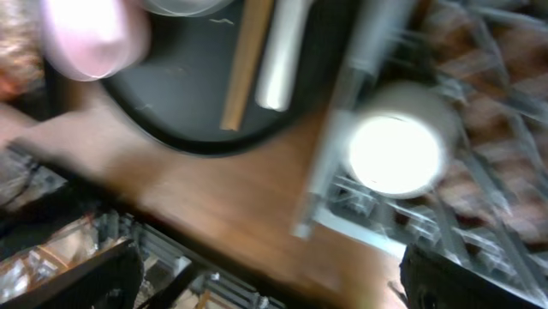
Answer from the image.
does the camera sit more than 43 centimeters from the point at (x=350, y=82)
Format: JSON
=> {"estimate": false}
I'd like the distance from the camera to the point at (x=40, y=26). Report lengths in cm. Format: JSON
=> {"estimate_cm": 38.7}
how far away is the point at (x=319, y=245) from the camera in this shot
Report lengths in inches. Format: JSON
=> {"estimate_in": 13.5}
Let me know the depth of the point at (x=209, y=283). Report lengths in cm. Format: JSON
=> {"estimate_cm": 42.3}
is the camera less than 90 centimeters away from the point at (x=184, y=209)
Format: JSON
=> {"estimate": true}
